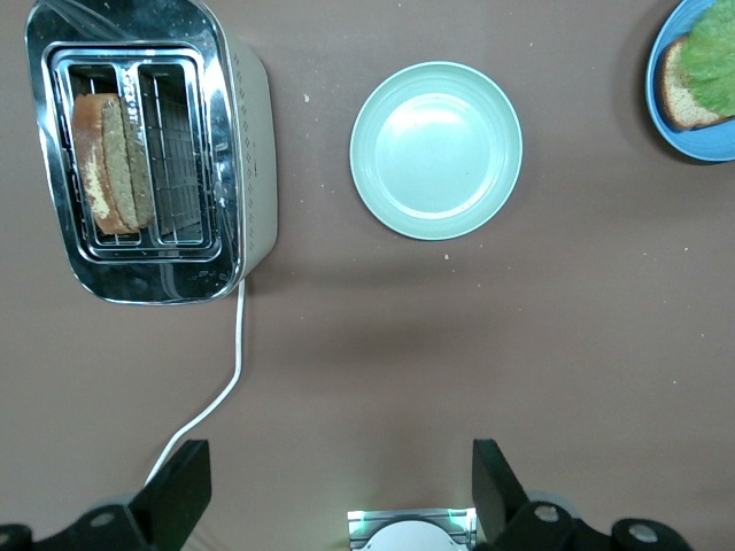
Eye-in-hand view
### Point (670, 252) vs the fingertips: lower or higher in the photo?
higher

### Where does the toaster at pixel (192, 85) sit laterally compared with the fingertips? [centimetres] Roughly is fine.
left 13 centimetres

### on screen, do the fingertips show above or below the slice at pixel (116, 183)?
below

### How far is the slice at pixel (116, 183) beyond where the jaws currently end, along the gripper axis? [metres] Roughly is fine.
0.17 metres

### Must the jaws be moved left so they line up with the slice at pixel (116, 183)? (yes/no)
yes

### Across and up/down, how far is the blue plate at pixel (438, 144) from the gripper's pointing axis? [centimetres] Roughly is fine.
right 9 centimetres, up 19 centimetres

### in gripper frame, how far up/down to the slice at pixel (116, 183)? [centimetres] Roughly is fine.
up 12 centimetres

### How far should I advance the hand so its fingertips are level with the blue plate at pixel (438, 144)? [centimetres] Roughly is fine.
38 centimetres

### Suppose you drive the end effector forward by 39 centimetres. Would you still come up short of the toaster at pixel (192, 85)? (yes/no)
no

